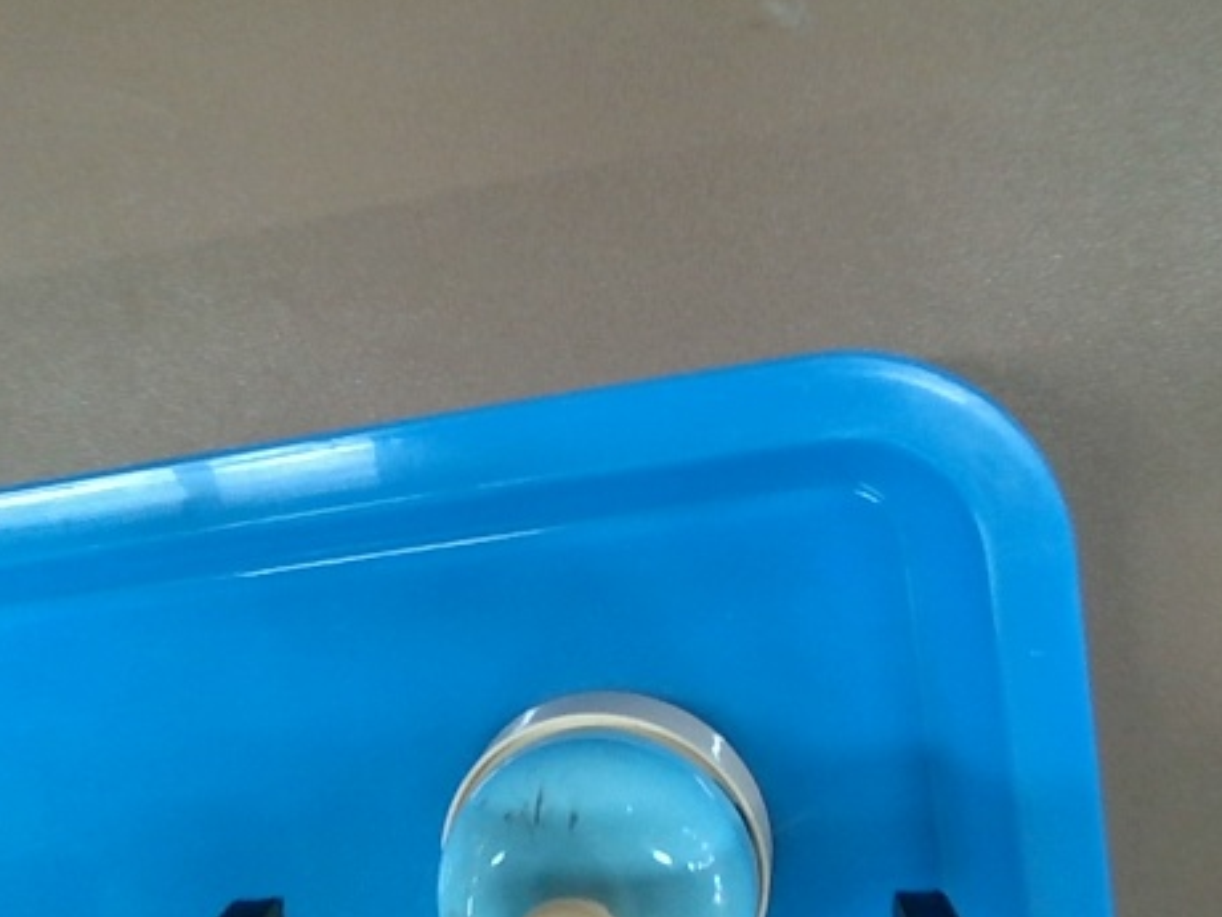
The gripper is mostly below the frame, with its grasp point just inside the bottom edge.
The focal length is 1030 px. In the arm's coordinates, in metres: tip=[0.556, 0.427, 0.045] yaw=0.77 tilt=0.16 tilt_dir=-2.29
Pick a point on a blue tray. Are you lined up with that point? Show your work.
Blue tray: at (110, 705)
Spot straight below the gripper: (591, 908)
Offset right in the picture ≈ -0.114 m
Offset up in the picture ≈ 0.017 m
Picture right, in the arm's axes = (cos(yaw), sin(yaw)) = (cos(0.77), sin(0.77)) = (0.718, 0.696)
Picture up, in the arm's axes = (-sin(yaw), cos(yaw)) = (-0.696, 0.718)
Move = offset right · picture right + offset up · picture up = -0.114 · (0.718, 0.696) + 0.017 · (-0.696, 0.718) = (-0.094, -0.067) m
New position = tip + move = (0.556, 0.427) + (-0.094, -0.067) = (0.462, 0.360) m
Length of the move = √((-0.094)² + (-0.067)²) = 0.115 m
Lined up (within 0.02 m)? 0.115 ≥ 0.02, so no
